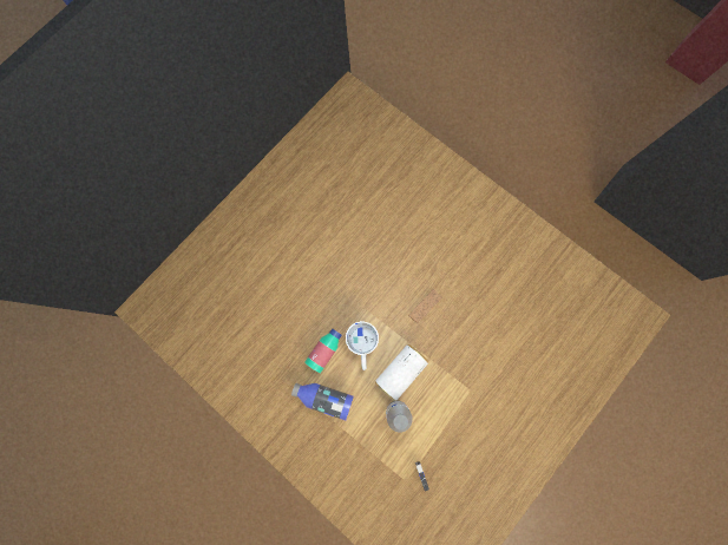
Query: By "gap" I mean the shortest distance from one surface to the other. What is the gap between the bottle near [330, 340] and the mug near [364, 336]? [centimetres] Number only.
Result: 1.6
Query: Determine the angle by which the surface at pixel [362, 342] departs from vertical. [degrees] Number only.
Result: 89
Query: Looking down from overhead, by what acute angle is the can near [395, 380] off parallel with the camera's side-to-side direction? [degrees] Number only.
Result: 48
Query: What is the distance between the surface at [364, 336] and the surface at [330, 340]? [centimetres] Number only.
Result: 8.7
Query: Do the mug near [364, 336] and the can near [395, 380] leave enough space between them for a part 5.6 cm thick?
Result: nope
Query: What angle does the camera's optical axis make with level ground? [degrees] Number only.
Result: 78
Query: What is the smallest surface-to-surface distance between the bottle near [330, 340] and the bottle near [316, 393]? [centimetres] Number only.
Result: 2.5
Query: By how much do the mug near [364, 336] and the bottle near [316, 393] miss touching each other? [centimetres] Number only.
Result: 6.6
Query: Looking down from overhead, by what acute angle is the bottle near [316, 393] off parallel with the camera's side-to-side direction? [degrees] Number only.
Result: 18
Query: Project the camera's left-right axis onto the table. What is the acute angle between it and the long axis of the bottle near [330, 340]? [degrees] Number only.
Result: 56
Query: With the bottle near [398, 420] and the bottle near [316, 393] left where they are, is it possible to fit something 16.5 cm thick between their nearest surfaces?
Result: nope
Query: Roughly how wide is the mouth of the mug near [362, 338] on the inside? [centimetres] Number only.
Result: 7.0
